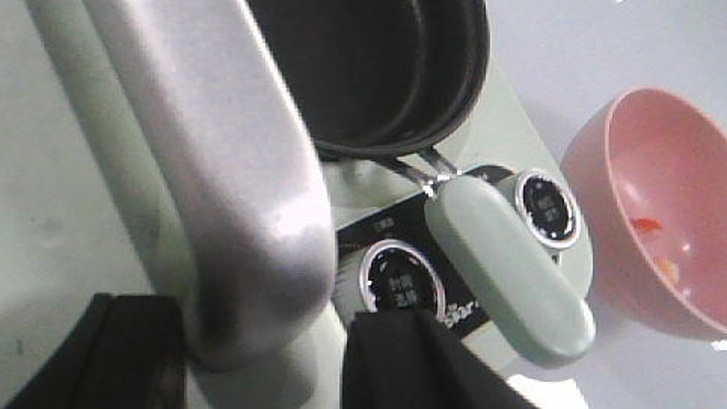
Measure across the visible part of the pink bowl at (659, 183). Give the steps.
Actual size: about 12.3 cm
Edges: (656, 89), (656, 328)
Size in pixels = 328 - 89 = 239 px
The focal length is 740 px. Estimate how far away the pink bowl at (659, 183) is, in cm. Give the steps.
Depth = focal length * actual size / size in pixels = 740 * 12.3 / 239 = 38.1 cm
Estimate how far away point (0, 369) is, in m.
0.123
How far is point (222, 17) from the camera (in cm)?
11.5
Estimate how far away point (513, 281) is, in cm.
22.4
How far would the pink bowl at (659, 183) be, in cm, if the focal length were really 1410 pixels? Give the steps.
Depth = focal length * actual size / size in pixels = 1410 * 12.3 / 239 = 72.6 cm
